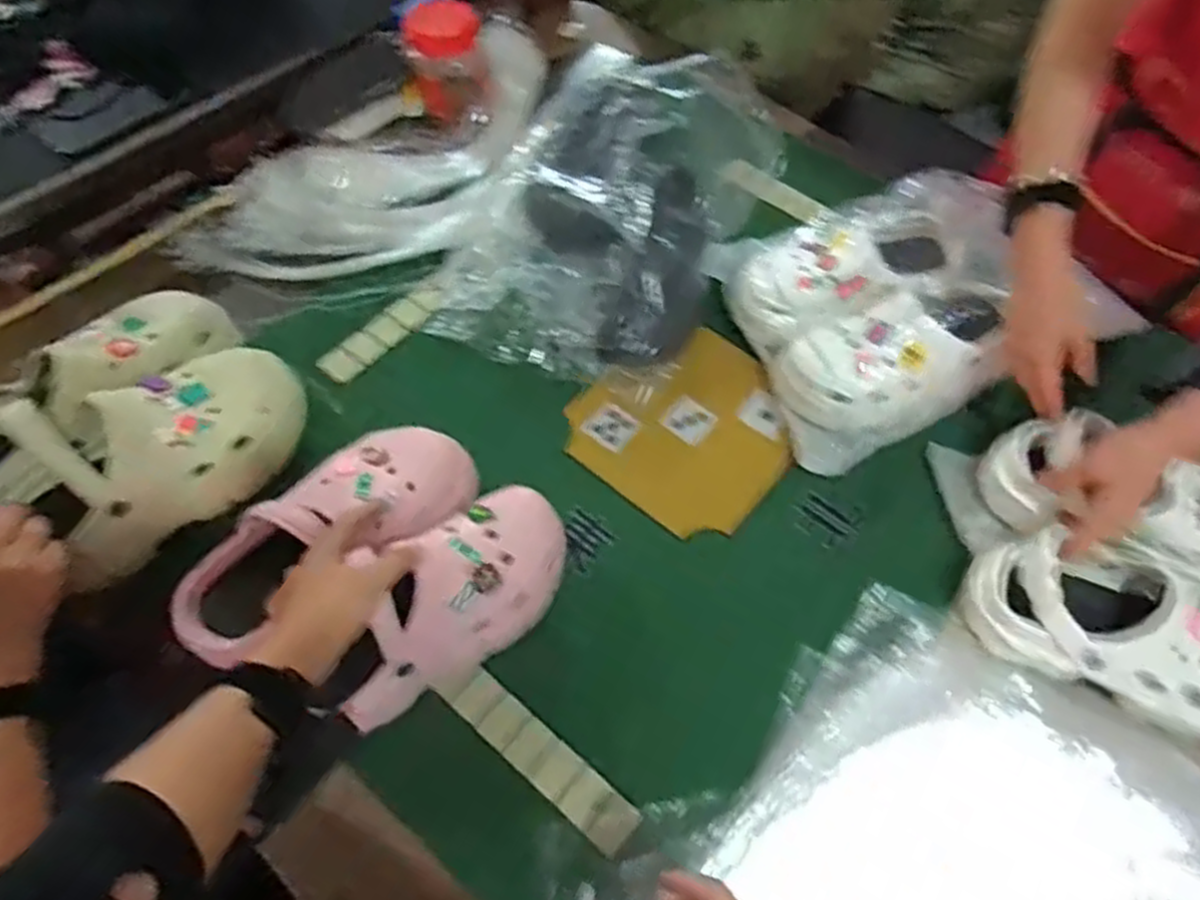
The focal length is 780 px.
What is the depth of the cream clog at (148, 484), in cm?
69.2
